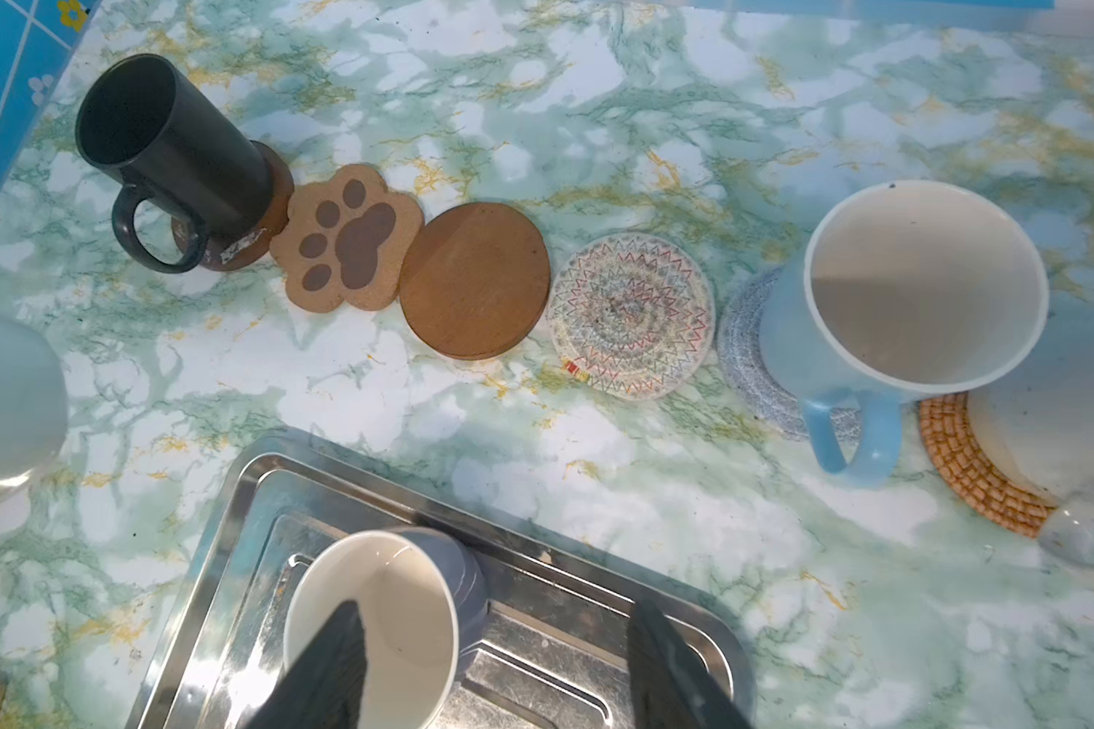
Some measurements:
Please say whether the brown disc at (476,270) appears left or right of the white mug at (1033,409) in the photo.
left

To reach the white mug, which way would the paw-print coaster at (345,240) need to slide across the image, right or left?
right

To end up at the white mug, does the paw-print coaster at (345,240) have to move farther from the camera or closer to it?
closer

versus the brown disc, is the white mug farther or closer in camera depth?
closer

Starting from the brown disc, which way in the image do you go to reach the white mug: up or down?
down

In the robot's view, is the brown disc wider than 5 cm?
Yes.

What vertical direction in the picture is the paw-print coaster at (345,240) from the white mug, up or down?
up

